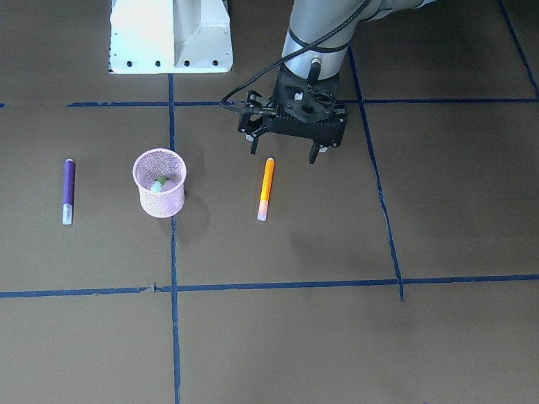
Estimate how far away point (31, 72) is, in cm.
101.5
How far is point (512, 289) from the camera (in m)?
0.86
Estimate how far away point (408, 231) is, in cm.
90.0
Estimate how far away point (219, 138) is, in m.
0.97
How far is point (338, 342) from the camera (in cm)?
81.0
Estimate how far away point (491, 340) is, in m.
0.82
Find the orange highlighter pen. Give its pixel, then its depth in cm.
(269, 175), 92.7 cm
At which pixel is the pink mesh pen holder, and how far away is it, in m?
(160, 173), 0.901 m
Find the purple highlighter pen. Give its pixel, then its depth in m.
(69, 182), 0.901 m
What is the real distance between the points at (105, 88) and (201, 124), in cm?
22.1
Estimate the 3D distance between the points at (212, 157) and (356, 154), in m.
0.29
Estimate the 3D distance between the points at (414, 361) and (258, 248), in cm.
32.3
